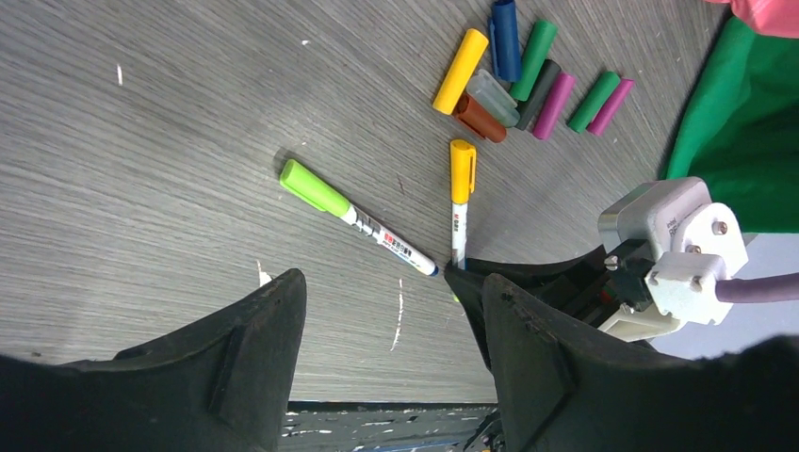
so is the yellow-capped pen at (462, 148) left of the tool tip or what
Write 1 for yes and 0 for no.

0

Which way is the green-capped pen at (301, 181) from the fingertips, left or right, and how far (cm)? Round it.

4 cm to the left

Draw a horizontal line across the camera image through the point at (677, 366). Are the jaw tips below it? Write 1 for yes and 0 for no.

0

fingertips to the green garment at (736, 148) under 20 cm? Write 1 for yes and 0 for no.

0

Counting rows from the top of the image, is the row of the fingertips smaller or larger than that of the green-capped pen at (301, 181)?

larger

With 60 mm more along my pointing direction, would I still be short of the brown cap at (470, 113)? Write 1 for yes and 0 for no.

1

